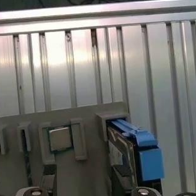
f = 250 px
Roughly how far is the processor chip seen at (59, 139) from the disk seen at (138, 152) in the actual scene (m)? 0.159m
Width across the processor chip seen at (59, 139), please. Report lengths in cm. 3.2cm
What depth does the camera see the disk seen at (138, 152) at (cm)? 21.9cm
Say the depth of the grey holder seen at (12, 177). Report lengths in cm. 36.1cm
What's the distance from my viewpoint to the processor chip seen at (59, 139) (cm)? 35.7cm
